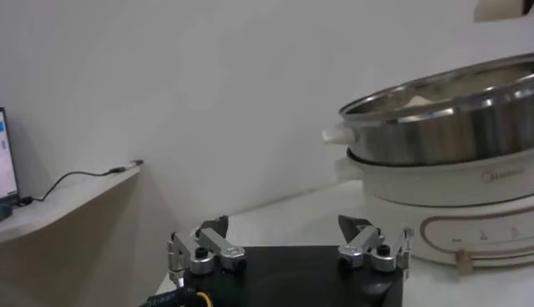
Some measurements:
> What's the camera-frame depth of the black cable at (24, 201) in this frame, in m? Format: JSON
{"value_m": 0.635}
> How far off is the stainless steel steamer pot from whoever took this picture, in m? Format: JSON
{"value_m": 0.283}
